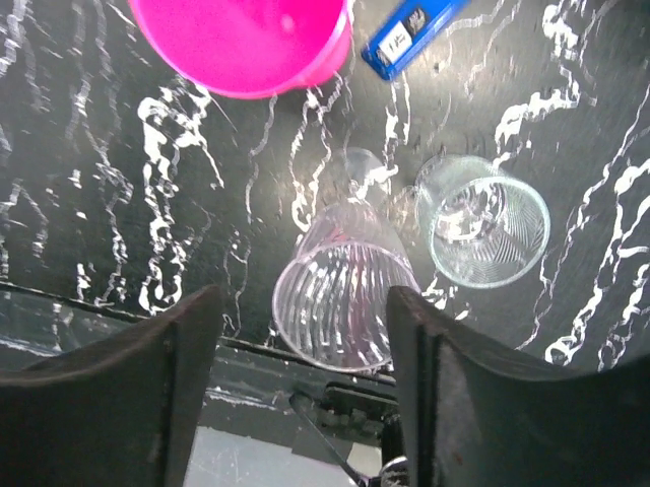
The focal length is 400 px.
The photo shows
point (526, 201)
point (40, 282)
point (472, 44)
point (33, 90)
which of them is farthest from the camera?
point (40, 282)

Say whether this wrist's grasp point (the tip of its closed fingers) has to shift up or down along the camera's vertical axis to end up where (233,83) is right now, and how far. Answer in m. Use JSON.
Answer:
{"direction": "up", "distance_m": 0.084}

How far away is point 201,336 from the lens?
0.389 feet

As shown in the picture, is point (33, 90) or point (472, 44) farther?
point (33, 90)

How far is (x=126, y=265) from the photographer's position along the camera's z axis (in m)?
0.385

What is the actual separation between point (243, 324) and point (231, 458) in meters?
0.193

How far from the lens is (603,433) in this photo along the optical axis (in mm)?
43

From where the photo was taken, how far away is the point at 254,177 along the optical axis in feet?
1.119

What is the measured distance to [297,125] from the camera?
0.322 meters

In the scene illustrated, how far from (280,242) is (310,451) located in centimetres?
26.0

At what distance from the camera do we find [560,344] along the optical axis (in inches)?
14.89

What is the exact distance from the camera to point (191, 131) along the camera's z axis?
0.330m

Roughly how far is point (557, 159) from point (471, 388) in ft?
1.004

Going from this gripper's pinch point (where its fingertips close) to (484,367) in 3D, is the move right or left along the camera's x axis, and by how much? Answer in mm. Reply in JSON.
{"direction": "right", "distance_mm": 36}

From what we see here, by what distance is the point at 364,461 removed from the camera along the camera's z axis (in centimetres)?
45.2

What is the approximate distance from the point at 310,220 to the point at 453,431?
0.282 meters

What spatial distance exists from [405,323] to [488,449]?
53 millimetres

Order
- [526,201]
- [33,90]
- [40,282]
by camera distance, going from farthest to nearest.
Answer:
[40,282]
[33,90]
[526,201]

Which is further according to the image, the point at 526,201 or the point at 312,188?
the point at 312,188

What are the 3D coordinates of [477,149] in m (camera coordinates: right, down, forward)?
(0.121, -0.078, 0.317)

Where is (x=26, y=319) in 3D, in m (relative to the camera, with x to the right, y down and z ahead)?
(-0.319, 0.077, 0.422)

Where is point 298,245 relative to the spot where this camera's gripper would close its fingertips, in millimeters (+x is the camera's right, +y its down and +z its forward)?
(-17, -19, 212)

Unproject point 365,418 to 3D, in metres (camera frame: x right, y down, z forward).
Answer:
(0.042, 0.185, 0.429)

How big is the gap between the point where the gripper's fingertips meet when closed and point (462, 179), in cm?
13.1

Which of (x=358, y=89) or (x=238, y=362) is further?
(x=238, y=362)

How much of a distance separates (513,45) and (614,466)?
12.47 inches

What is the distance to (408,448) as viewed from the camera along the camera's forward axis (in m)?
0.114
